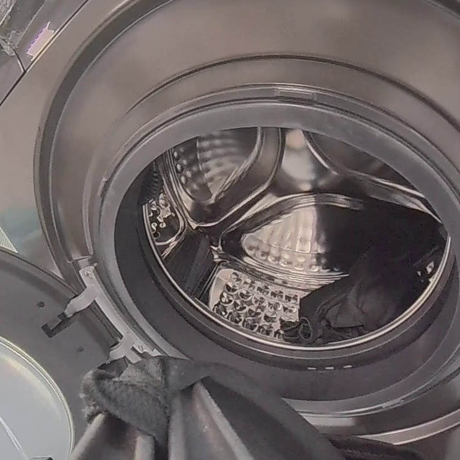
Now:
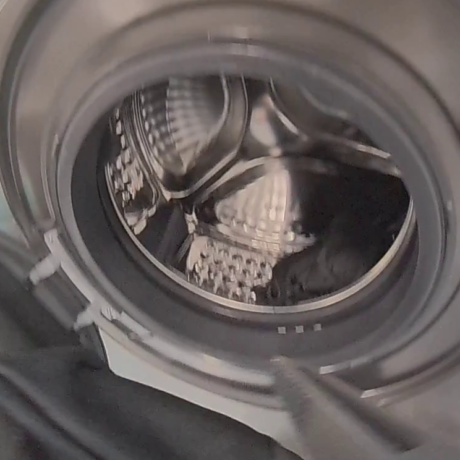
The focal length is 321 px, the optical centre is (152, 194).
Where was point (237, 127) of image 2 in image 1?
[269, 162]
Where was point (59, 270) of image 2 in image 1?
[93, 304]
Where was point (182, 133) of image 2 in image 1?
[210, 163]
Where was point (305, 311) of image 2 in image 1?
[335, 350]
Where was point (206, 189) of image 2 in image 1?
[233, 220]
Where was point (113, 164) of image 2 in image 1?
[151, 200]
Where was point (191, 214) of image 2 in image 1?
[217, 245]
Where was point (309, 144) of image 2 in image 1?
[338, 179]
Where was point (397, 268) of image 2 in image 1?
[430, 312]
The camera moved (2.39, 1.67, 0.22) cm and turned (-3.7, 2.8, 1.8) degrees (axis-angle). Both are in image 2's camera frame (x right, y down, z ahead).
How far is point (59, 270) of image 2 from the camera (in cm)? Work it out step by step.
Same point in image 1: (93, 304)
Lens distortion: small
Without the rotation = (93, 304) rotated by (3.7, -2.8, -1.8) degrees = (81, 284)
Disparity in x = 81 − 59 = 22 px
Pixels from centre = 81 − 152 = -71 px
Depth = (focal length × move right − pixels from centre × move ahead) ÷ disparity = (321 × 2.39 − (-71) × 0.22) ÷ 22 = (767.19 − (-15.62)) ÷ 22 = 782.81 ÷ 22 = 35.6 cm
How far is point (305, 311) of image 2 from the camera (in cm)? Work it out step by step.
Same point in image 1: (335, 350)
Lens distortion: too large to triangulate
Estimated depth ≈ 32.4 cm
